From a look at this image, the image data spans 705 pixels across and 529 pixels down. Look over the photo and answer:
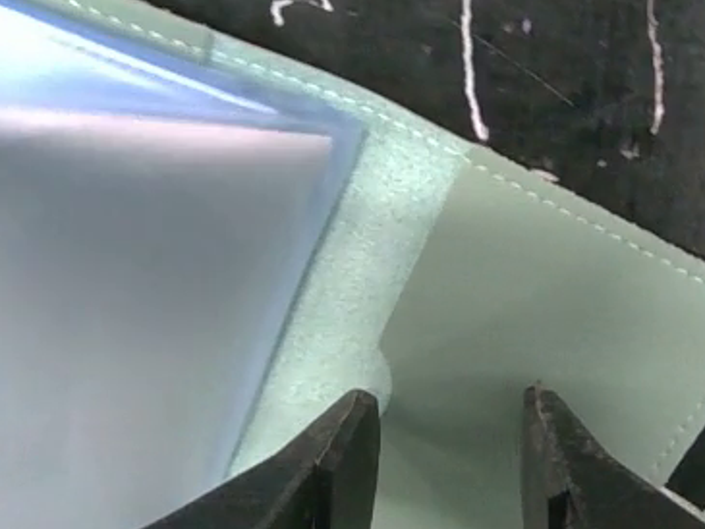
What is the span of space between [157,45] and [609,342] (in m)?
0.088

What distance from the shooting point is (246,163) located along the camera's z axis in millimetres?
141

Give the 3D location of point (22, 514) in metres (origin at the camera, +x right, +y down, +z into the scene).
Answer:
(-0.061, 0.047, 0.166)

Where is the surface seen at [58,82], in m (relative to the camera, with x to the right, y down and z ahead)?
(-0.044, -0.028, 0.139)

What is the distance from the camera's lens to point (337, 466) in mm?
111

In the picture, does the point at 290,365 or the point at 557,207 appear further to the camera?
the point at 290,365

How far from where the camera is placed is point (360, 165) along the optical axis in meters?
0.142

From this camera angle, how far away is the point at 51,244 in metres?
0.149

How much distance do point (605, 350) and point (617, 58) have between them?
0.048 metres

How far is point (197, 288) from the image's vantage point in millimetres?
150

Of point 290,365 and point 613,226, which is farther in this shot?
point 290,365

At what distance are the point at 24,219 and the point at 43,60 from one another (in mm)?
26

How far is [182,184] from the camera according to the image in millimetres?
143

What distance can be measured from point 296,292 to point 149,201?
2.8 cm

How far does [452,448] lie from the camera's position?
155mm

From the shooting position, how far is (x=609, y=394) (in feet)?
0.463

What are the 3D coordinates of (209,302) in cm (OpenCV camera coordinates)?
(-2.4, 0.7, 15.2)

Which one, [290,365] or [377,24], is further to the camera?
[290,365]

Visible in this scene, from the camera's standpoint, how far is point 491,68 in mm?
132

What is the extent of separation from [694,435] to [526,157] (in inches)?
2.28
